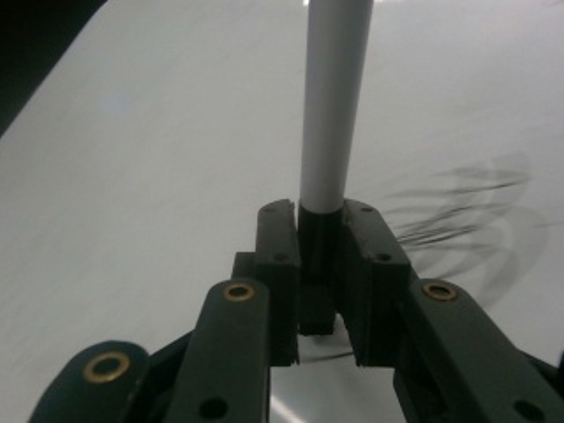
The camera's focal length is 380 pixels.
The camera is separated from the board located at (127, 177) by 20.1 centimetres.
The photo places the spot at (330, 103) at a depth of 7.8 centimetres.
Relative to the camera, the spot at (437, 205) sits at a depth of 11.5 centimetres.
